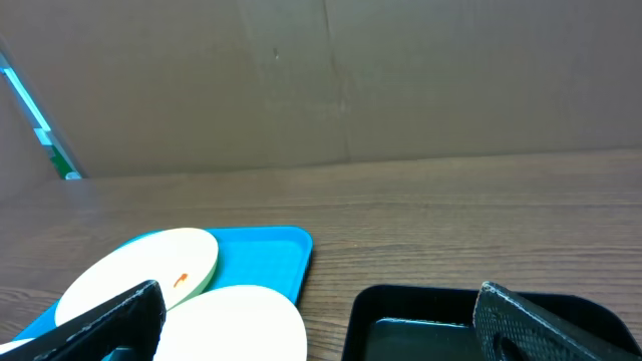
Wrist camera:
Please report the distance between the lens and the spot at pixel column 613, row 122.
49.5 centimetres
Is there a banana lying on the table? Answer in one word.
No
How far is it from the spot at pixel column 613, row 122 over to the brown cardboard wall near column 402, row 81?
32.5 centimetres
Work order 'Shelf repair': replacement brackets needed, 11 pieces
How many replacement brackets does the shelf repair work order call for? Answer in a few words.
11 pieces
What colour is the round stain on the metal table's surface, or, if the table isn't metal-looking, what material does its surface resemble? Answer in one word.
Wood
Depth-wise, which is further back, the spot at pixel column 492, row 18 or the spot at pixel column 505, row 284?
the spot at pixel column 492, row 18
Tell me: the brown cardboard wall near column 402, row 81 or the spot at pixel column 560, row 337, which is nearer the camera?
the spot at pixel column 560, row 337
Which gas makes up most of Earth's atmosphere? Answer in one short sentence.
Nitrogen makes up most of Earth's atmosphere.
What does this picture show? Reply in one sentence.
A wood-grain table holds pale dishes by a blue tray and a black container, with dark gripper fingers in front and a plain brownish wall behind.
